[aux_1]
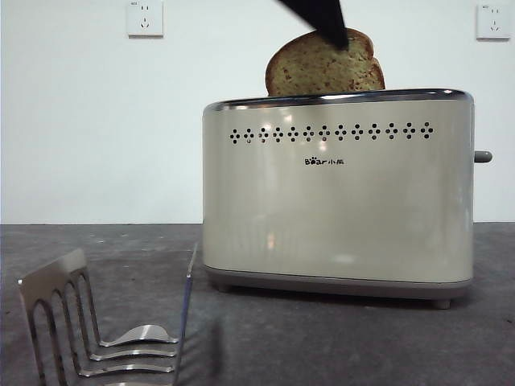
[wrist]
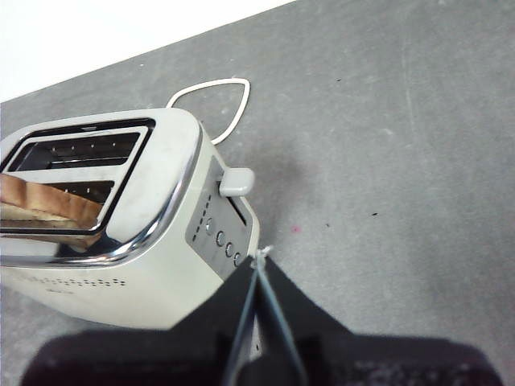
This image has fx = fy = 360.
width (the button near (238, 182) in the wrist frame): 1.1 inches
